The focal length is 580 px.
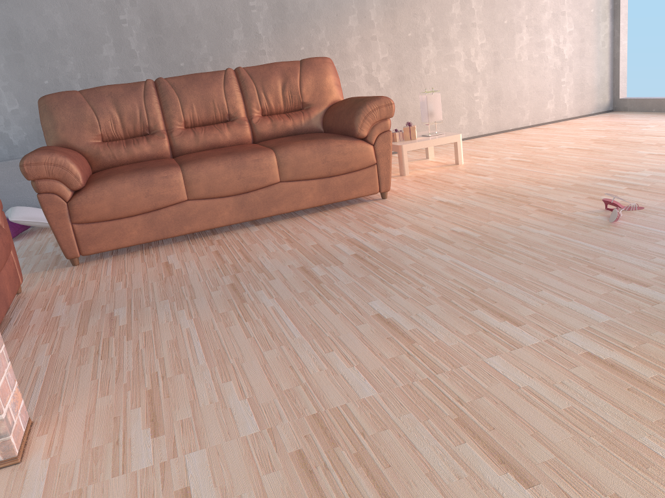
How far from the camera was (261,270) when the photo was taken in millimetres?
2711

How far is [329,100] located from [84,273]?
6.89ft

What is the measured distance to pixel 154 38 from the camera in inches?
184

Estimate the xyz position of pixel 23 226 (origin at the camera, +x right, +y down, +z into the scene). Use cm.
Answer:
(-231, -17, 429)

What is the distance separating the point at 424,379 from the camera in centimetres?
160

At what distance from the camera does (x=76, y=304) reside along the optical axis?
2615 millimetres

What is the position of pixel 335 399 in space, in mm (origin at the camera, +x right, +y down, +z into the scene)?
(8, 409, 1560)

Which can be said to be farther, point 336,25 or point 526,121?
point 526,121

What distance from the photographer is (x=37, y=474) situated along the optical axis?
142 centimetres

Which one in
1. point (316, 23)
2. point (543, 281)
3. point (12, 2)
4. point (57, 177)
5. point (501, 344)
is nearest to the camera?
point (501, 344)

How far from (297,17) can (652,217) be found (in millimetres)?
3477

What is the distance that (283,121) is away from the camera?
13.2 ft

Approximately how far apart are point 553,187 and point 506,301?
5.64 ft

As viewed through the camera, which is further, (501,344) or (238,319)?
(238,319)

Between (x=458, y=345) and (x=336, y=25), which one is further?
(x=336, y=25)

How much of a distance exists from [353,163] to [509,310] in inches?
74.0

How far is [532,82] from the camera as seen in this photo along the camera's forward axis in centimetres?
592

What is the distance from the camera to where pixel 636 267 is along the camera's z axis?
7.01 feet

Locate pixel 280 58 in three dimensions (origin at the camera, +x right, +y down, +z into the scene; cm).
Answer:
(-45, -167, 503)

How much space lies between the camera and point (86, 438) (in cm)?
155

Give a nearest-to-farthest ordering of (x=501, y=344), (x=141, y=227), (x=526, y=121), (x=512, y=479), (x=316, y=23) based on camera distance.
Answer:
(x=512, y=479) → (x=501, y=344) → (x=141, y=227) → (x=316, y=23) → (x=526, y=121)

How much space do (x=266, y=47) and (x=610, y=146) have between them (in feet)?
9.57

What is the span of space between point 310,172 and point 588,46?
412 centimetres
